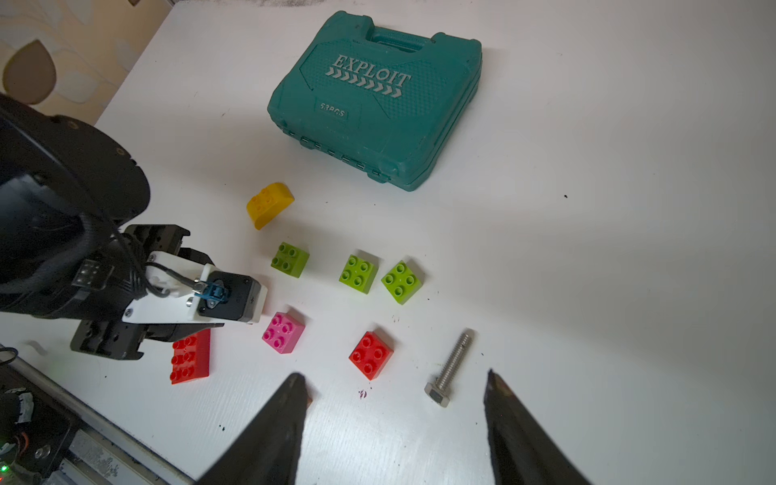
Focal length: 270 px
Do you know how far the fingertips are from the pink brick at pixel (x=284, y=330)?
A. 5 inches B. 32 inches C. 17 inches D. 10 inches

D.

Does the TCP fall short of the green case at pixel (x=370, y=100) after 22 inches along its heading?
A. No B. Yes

A.

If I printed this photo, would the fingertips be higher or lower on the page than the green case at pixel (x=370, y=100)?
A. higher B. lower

B.

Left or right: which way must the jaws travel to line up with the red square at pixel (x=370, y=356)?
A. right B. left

B.

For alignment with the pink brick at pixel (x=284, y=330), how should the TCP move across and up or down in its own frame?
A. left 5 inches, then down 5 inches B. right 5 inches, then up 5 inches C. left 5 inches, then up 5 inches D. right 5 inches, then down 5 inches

A.

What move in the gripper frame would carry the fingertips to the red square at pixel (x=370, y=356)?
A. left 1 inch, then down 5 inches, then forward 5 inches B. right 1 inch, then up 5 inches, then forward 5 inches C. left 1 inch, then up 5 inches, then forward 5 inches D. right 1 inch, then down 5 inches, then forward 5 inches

A.

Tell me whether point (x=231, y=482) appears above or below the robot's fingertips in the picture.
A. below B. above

A.

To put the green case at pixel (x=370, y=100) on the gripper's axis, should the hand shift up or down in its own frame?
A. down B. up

B.

